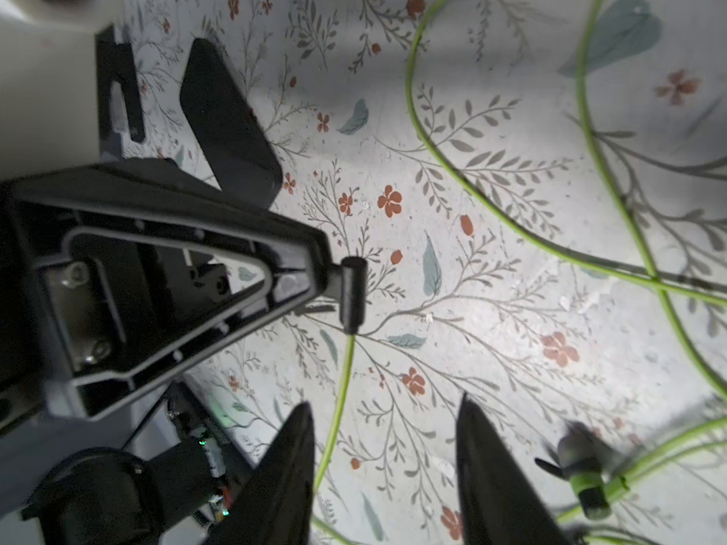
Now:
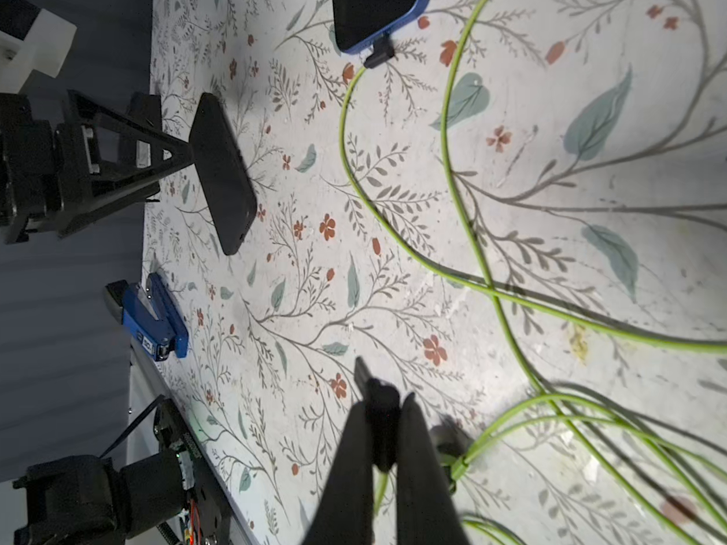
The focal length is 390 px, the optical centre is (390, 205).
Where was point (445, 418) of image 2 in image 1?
[574, 425]
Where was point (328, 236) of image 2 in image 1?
[392, 212]
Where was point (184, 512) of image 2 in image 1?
[217, 498]
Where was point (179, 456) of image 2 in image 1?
[204, 444]
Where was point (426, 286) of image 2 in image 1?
[547, 274]
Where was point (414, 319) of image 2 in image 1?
[527, 312]
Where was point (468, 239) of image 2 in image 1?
[618, 219]
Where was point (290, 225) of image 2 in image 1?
[333, 198]
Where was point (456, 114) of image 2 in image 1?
[602, 55]
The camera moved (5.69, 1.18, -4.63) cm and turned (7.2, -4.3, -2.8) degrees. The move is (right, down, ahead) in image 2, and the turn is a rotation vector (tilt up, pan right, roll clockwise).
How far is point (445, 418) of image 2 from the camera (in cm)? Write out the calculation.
In image 1: (574, 425)
Lens distortion: small, but non-square pixels can throw off triangulation
Estimated depth ≈ 19.1 cm
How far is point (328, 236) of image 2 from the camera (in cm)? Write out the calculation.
In image 1: (392, 212)
Lens distortion: small
With the camera's turn undone = (392, 212) rotated by (-7.2, 4.3, 2.8) degrees = (420, 262)
Disparity in x = 420 - 328 = 92 px
Pixels from centre = 420 - 390 = 30 px
Depth = (focal length * move right - pixels from centre * move ahead) / disparity = (390 * 5.69 - 30 * (-4.63)) / 92 = (2219.1 - (-138.9)) / 92 = 2358 / 92 = 25.6 cm
